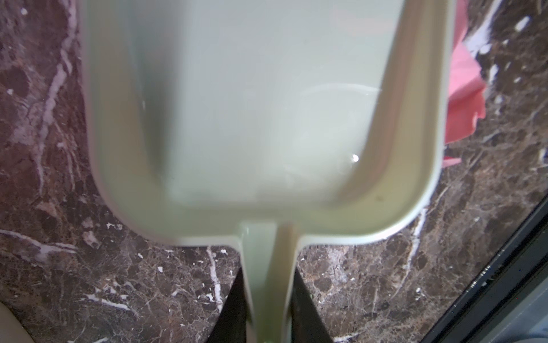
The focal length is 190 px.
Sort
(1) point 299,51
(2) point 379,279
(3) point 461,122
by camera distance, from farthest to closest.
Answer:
(2) point 379,279, (3) point 461,122, (1) point 299,51

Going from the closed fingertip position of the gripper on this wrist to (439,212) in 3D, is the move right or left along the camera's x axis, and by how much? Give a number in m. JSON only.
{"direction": "right", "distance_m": 0.134}

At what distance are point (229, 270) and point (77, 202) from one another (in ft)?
0.421

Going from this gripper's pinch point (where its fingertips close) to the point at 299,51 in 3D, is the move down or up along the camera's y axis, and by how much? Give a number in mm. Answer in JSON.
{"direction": "up", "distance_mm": 88}

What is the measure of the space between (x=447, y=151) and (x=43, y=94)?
265mm

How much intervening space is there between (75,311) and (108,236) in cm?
10.5

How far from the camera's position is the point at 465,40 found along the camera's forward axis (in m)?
0.109

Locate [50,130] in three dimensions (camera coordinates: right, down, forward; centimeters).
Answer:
(-14.5, -2.2, 12.7)

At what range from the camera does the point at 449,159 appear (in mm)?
134

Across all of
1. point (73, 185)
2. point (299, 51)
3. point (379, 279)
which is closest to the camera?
point (299, 51)

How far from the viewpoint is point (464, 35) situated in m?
0.108

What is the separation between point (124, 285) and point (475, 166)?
0.300m

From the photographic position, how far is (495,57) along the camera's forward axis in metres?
0.112

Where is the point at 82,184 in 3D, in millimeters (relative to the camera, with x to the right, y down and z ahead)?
(-137, 13, 141)

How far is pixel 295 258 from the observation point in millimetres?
64

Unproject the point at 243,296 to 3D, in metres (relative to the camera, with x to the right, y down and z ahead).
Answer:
(-0.010, 0.048, 0.075)

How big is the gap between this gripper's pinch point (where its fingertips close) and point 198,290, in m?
0.120

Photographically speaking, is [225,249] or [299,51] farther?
[225,249]

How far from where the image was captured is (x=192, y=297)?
182 mm

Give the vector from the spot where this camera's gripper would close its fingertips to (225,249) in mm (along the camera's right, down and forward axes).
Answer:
(-35, 14, 67)

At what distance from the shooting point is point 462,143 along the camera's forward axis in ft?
0.427

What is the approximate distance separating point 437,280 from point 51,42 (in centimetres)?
32.8

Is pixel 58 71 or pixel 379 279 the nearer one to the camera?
pixel 58 71

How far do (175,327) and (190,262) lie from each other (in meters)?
0.088

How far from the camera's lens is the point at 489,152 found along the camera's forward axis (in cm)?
13.3

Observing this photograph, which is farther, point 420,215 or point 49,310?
point 49,310

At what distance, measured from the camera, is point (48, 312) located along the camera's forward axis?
0.189 metres
